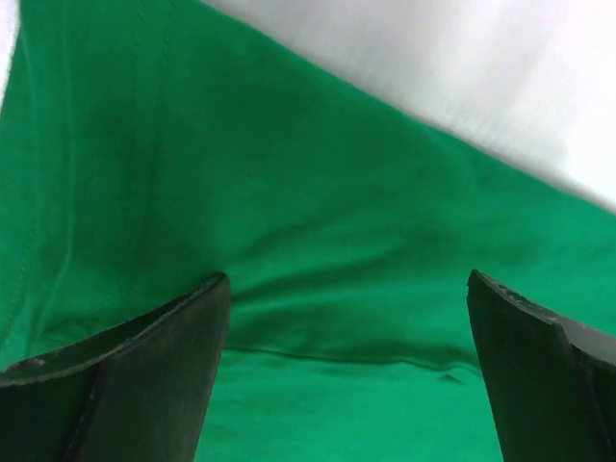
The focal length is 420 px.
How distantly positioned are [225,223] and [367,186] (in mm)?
50

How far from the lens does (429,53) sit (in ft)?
0.418

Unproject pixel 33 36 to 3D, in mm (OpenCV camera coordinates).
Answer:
(-65, -47, 107)

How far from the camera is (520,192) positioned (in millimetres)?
160

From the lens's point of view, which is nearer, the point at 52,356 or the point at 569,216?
the point at 52,356

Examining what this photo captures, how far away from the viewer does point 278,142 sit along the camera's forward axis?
5.16 inches

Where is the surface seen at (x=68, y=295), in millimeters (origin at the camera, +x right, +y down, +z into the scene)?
(-76, 21, 141)

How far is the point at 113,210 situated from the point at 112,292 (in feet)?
0.096

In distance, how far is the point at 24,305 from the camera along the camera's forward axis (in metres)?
0.142

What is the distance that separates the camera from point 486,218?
16.3 cm

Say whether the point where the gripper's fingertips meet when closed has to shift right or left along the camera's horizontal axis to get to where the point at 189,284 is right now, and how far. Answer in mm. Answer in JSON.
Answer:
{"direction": "left", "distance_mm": 55}

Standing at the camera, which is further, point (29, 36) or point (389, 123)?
point (389, 123)

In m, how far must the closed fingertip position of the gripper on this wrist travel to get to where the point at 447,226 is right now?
0.048

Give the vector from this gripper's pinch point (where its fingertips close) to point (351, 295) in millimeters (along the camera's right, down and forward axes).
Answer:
(4, 7, 18)

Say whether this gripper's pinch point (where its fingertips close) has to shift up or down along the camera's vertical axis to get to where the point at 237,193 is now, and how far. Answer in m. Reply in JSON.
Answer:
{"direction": "up", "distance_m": 0.031}

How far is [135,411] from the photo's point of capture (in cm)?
8.9

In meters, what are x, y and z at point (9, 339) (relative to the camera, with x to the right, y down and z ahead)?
(-0.097, 0.036, 0.147)

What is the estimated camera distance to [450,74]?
13.2 cm

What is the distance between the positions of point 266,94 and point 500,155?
0.089 meters

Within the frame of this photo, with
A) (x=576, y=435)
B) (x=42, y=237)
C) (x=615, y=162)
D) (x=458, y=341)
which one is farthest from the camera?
(x=458, y=341)

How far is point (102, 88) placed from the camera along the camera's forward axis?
0.376 ft

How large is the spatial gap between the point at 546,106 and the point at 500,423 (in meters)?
0.111

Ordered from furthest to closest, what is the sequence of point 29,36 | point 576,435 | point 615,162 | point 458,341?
point 458,341 > point 615,162 > point 29,36 > point 576,435

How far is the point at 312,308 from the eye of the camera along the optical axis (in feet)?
0.548

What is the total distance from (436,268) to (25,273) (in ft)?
0.470

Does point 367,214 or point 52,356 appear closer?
point 52,356

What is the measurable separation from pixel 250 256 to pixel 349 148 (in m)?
0.050
